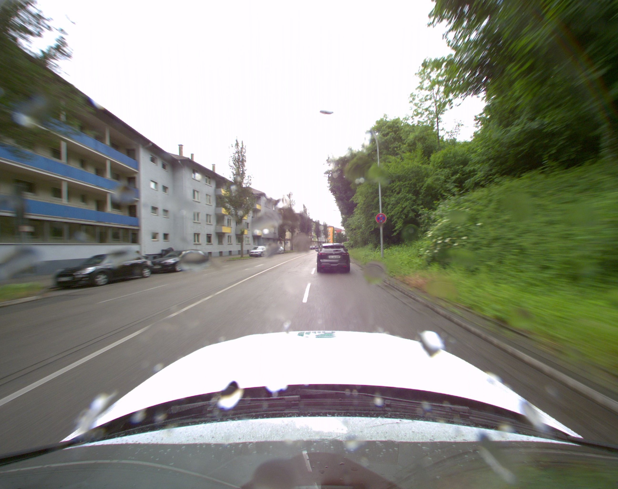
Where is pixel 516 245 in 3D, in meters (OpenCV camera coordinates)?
(5.25, 0.06, 5.97)

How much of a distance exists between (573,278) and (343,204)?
134 ft

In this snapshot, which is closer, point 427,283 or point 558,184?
point 427,283

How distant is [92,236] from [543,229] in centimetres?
2617

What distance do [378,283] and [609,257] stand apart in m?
5.87

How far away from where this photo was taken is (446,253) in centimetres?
832

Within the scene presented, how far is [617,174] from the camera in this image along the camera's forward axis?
598 cm

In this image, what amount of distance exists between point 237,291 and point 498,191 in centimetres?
1104

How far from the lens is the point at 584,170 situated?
7.49m

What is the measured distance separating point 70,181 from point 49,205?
2228 mm

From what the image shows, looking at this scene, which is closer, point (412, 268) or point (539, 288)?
point (539, 288)

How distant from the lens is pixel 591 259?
4.11 meters

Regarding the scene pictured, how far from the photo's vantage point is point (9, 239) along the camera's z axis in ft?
42.6

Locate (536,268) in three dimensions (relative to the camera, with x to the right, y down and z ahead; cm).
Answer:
(487, 54, 504)

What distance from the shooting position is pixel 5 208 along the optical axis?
11.8 metres

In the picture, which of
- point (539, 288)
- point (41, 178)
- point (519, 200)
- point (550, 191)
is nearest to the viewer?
point (539, 288)

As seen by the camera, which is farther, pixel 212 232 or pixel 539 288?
pixel 212 232

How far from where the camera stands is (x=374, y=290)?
7.56 m

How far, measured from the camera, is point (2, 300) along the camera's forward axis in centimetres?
706

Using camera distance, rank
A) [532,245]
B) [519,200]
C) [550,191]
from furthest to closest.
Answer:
[519,200]
[550,191]
[532,245]

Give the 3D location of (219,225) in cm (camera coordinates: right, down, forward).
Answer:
(-1460, -269, 3588)

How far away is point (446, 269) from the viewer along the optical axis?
25.5 ft

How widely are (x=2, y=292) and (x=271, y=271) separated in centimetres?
963
